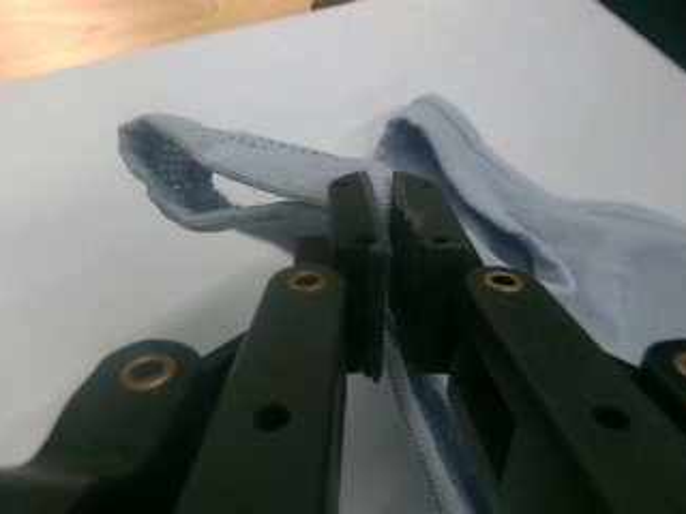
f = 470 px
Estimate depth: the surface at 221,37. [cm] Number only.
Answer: 29.2
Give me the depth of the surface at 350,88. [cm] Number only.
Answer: 29.6
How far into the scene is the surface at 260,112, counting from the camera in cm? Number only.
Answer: 26.7
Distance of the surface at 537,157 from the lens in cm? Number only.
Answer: 30.8
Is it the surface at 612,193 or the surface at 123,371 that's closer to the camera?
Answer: surface at 123,371
